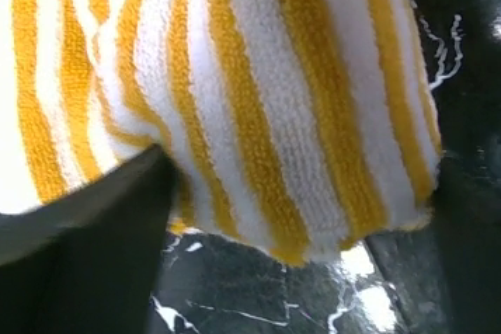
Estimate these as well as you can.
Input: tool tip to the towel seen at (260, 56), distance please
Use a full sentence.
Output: Distance from the claw tips to the towel is estimated at 2.0 inches.
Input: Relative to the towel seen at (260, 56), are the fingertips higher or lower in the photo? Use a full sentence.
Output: In the photo, the fingertips appear lower than the towel seen at (260, 56).
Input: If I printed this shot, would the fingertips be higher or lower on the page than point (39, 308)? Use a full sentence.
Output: In the shot, the fingertips appear higher than point (39, 308).
